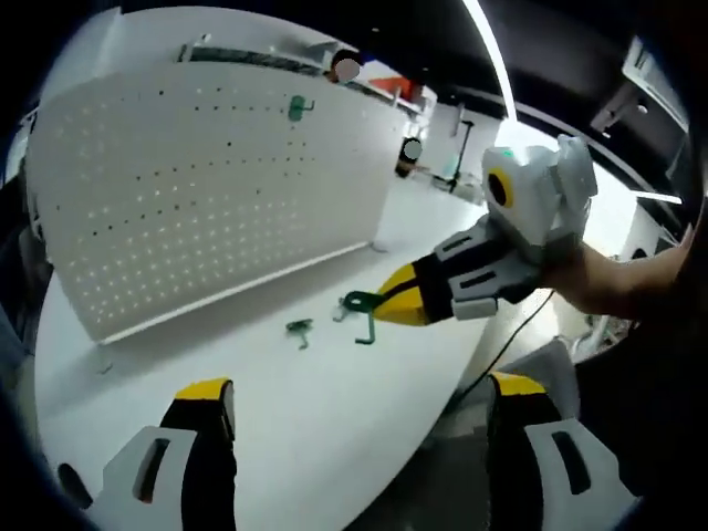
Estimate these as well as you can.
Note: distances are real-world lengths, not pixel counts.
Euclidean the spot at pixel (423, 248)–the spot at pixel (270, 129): 56.7 centimeters
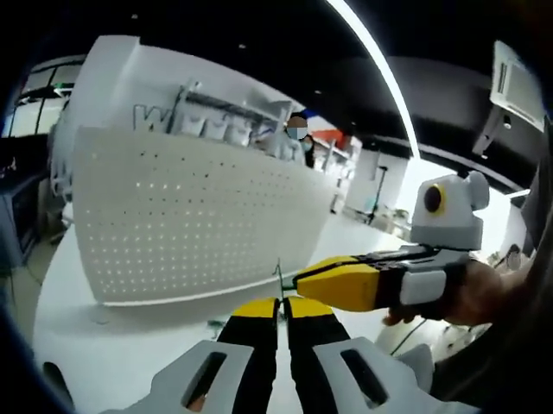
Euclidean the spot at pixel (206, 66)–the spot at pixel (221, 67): 24.7 centimeters
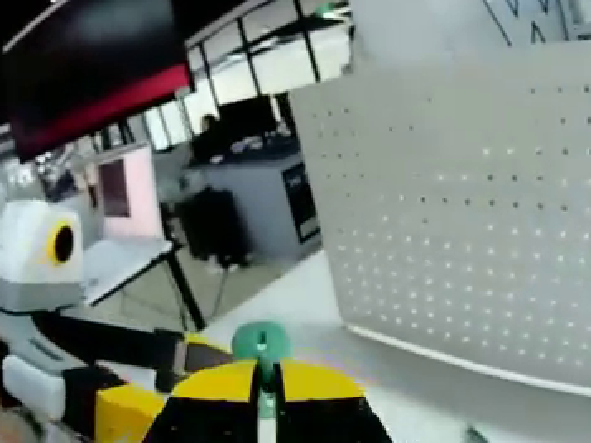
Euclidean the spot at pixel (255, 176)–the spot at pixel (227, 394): 241.9 centimeters
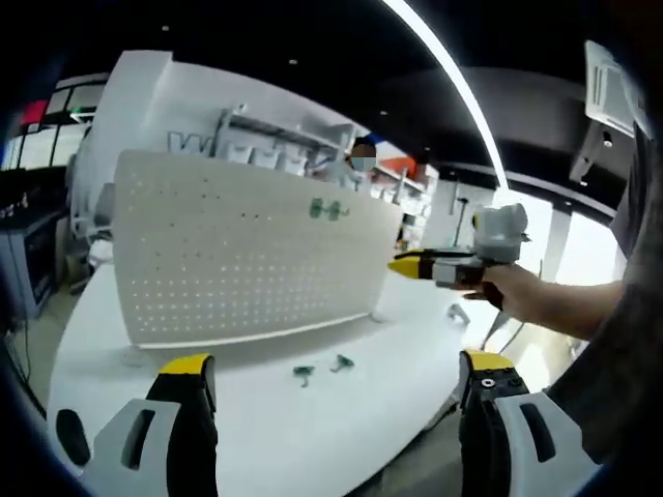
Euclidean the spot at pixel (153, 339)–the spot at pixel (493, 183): 595.8 centimeters
